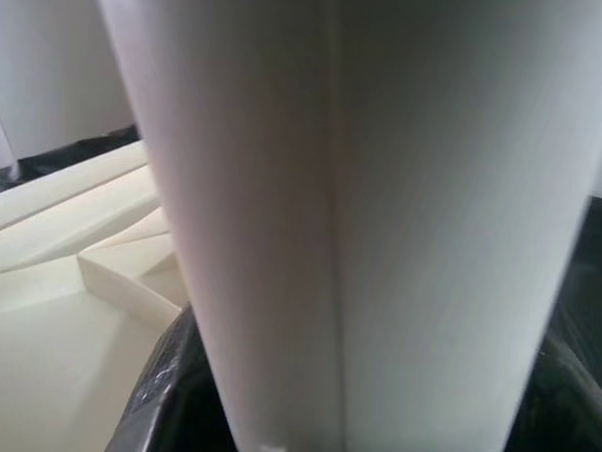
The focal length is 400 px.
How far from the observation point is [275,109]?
43 mm

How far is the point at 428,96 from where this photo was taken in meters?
0.04

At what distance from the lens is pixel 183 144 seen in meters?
0.05

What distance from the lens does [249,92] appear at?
0.141ft

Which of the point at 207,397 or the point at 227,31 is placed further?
the point at 207,397

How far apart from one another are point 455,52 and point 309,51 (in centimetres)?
1.4

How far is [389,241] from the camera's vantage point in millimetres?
48

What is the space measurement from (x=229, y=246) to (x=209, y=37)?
0.084 feet

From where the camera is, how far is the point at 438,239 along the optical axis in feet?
0.16

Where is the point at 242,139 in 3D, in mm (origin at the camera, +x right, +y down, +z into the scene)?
(-7, -10, 46)

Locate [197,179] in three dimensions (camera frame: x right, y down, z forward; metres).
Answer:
(-0.013, -0.006, 0.052)

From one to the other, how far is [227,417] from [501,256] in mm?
47

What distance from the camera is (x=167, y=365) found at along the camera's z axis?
0.06 m

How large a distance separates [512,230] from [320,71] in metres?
0.03

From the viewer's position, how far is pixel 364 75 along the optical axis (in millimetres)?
40

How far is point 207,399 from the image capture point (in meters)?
0.06

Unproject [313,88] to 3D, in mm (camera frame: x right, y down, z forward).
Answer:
(1, -14, 41)

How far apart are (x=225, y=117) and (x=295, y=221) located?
14 mm
